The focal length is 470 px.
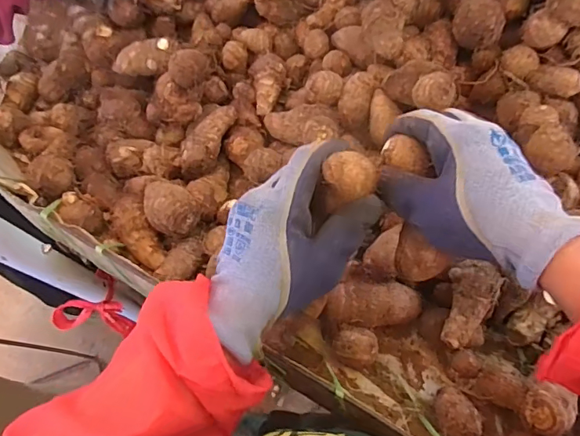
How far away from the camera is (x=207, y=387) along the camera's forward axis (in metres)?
0.284

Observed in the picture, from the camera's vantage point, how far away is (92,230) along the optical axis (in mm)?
495

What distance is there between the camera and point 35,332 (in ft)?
4.663

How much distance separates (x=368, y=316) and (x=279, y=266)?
0.523ft

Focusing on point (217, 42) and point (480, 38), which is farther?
point (217, 42)

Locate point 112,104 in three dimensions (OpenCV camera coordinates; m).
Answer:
(-0.202, -0.129, 0.537)

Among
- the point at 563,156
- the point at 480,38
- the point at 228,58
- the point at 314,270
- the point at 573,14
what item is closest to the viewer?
the point at 314,270

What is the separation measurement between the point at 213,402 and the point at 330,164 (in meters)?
0.164

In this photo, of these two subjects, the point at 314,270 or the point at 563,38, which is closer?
the point at 314,270

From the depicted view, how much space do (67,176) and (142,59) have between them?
17.6 cm

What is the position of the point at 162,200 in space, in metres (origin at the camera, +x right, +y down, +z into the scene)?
(-0.125, -0.017, 0.464)

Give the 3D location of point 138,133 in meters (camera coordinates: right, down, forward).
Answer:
(-0.181, -0.100, 0.562)

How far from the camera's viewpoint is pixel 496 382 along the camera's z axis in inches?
15.48

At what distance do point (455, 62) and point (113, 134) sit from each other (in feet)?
1.330

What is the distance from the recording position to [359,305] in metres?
0.417

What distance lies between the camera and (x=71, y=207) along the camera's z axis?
0.494 metres

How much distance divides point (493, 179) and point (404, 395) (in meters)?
0.228

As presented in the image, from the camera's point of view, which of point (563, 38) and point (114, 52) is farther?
point (114, 52)

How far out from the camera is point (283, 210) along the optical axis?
0.956ft

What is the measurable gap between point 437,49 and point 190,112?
28.9 cm

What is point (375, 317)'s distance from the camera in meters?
0.419

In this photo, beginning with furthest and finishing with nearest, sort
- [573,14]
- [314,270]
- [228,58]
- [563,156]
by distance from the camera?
[228,58] → [573,14] → [563,156] → [314,270]

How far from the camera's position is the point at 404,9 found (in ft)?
1.650
